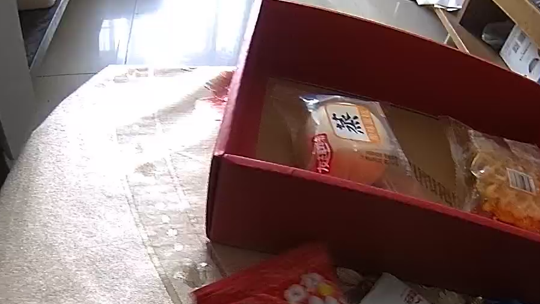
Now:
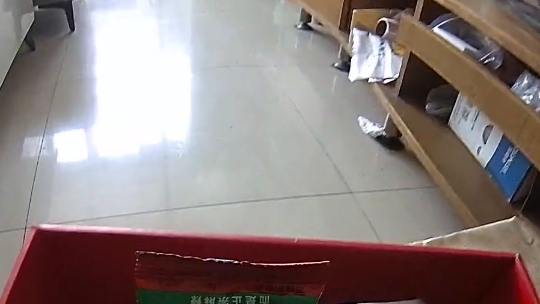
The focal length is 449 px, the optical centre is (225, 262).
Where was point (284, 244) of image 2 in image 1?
[427, 40]
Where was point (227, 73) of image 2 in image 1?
out of view
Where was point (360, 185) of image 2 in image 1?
hidden
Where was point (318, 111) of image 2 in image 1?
hidden
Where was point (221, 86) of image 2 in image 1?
out of view
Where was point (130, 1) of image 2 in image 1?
out of view
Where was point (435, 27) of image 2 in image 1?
out of view
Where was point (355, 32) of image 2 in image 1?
out of view
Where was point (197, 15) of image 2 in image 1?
out of view
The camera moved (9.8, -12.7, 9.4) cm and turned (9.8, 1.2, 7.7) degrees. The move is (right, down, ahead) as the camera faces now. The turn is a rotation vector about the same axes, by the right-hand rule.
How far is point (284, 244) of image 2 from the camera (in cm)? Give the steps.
Match in image 1: (427, 40)
Lens distortion: too large to triangulate
Estimated depth ≈ 22.1 cm
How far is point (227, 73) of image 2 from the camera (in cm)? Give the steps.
Match in image 1: out of view, so can't triangulate
Estimated depth ≈ 112.0 cm
